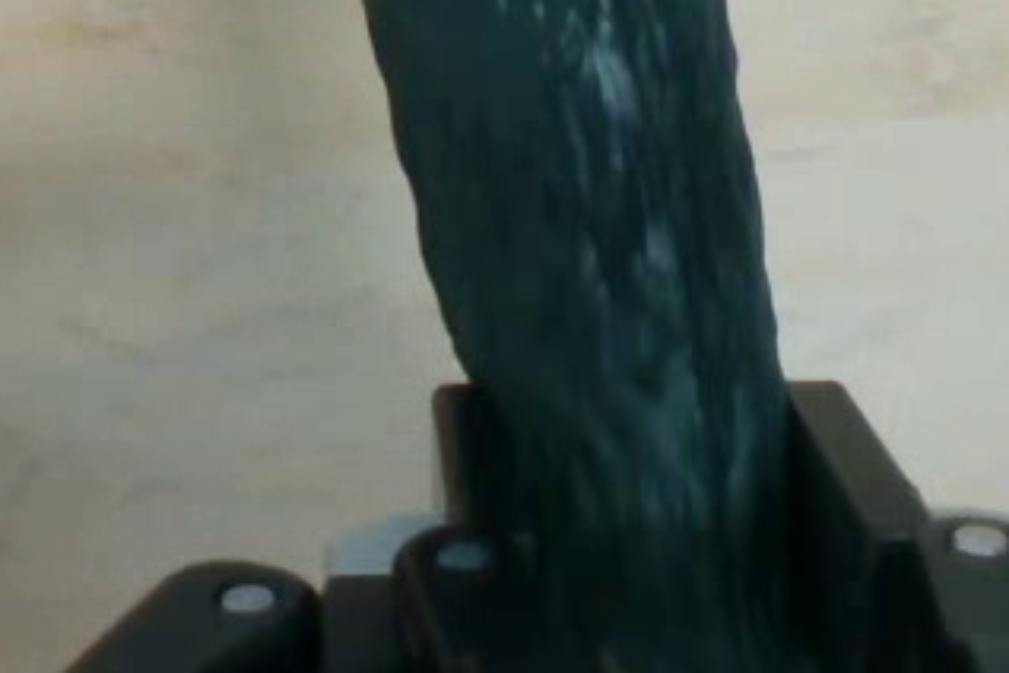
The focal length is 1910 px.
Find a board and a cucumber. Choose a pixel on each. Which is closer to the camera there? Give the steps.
Board: pixel (20, 150), depth ≈ 31.6 cm
Cucumber: pixel (544, 26), depth ≈ 17.0 cm
Compare the depths: 17.0 < 31.6
Closer: cucumber
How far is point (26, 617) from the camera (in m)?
0.309
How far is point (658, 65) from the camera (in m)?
0.173
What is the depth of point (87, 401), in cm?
31.1
